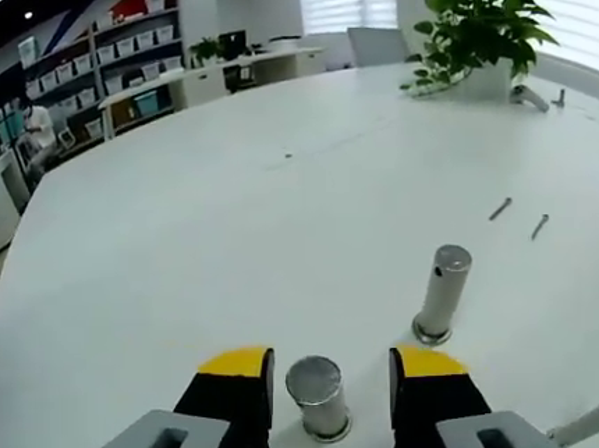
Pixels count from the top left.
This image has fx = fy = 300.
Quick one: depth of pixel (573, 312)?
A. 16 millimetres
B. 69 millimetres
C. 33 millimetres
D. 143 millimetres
D.
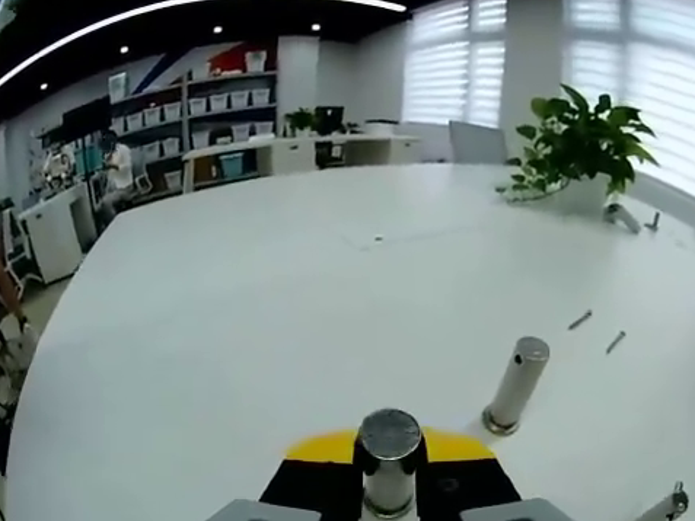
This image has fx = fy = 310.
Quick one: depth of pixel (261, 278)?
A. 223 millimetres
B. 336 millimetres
B.
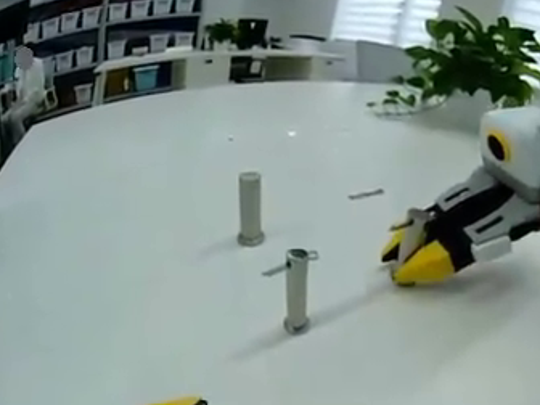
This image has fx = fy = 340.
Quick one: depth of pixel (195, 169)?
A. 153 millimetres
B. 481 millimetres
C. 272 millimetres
B.
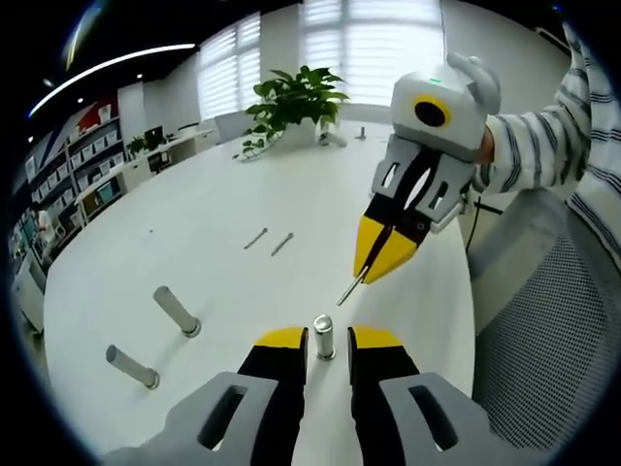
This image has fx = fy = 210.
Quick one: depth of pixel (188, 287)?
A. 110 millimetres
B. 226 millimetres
B.
